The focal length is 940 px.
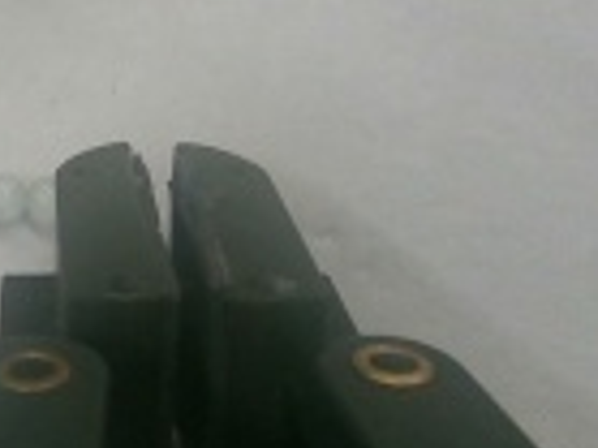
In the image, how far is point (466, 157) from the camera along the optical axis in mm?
122

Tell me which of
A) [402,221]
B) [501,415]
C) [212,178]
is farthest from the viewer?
[402,221]

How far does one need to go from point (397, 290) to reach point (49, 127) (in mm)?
49

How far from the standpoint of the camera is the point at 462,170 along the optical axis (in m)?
0.121

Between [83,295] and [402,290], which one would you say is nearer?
[83,295]

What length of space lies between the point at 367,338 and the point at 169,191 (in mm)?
33

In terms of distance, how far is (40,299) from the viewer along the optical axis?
8.7cm

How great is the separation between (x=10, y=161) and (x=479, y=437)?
0.240ft

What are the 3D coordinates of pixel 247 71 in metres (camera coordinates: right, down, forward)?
(-0.007, -0.020, 0.126)

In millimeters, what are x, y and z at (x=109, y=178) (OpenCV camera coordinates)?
(-19, -5, 95)

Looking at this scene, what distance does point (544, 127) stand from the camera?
4.92 inches

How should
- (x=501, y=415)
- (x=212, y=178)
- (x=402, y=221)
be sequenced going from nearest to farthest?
(x=501, y=415), (x=212, y=178), (x=402, y=221)

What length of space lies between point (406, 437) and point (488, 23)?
7.8 cm

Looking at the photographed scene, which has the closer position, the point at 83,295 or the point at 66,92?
the point at 83,295

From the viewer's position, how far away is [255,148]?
0.396 feet

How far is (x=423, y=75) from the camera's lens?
0.127 meters

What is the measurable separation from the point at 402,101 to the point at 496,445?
0.065 metres

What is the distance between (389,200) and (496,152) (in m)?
0.015

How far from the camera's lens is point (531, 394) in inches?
4.27

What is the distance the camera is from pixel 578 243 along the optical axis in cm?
11.7

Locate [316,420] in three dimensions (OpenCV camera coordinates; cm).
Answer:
(0.1, 1.5, 7.3)

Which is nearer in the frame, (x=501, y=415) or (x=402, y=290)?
(x=501, y=415)

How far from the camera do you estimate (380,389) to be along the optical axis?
0.237 feet
